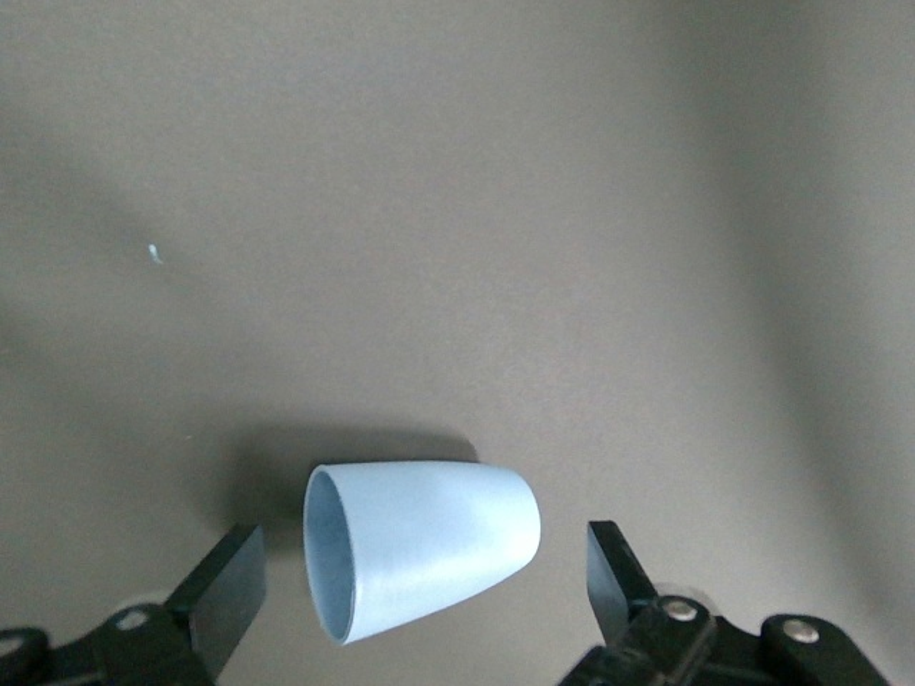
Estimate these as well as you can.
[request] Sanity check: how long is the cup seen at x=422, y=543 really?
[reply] 11.9 cm
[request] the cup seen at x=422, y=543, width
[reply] 7.0 cm
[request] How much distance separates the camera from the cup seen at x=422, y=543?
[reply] 24.2 cm
